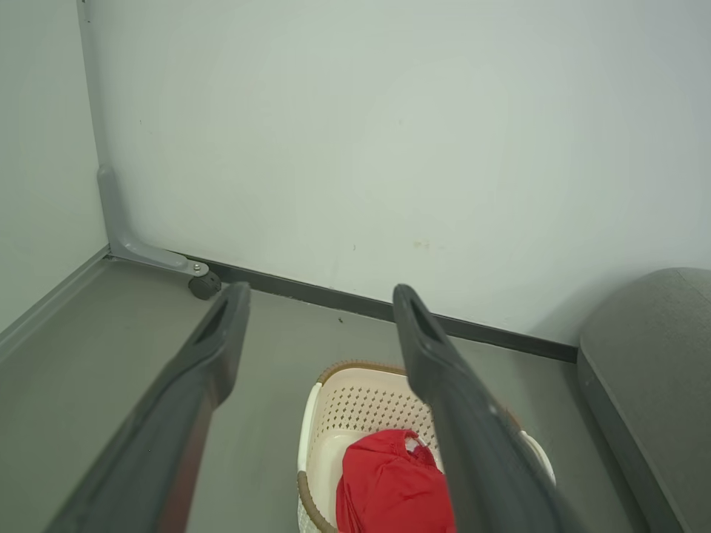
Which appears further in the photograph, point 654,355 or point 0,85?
point 654,355

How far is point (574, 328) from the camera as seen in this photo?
0.804 meters

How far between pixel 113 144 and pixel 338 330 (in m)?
0.574

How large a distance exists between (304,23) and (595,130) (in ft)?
1.547

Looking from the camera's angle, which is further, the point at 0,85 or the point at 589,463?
the point at 589,463

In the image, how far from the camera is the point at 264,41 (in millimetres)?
538

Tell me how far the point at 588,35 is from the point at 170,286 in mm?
836

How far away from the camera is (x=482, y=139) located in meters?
0.604

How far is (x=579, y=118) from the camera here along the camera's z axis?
0.577 metres

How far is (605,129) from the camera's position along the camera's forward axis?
0.584 meters

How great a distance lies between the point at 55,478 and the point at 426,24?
80.2 cm

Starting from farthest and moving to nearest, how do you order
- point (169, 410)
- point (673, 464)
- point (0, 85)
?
point (673, 464) > point (0, 85) > point (169, 410)

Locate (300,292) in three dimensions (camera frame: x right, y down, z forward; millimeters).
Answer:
(-123, 59, 793)

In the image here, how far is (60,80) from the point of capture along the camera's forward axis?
0.489 meters

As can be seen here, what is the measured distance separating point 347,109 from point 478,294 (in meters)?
0.453

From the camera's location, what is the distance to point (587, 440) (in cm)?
68.4

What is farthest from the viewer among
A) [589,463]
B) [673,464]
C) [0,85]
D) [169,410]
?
[589,463]

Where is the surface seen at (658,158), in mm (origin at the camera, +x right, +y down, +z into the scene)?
(480, -172, 600)

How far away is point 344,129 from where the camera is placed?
604 mm

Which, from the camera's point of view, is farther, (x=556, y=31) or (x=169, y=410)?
(x=556, y=31)

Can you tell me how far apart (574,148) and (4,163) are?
842 millimetres

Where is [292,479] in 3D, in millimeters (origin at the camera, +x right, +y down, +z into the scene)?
(-89, 310, 492)

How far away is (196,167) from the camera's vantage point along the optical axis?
650 mm
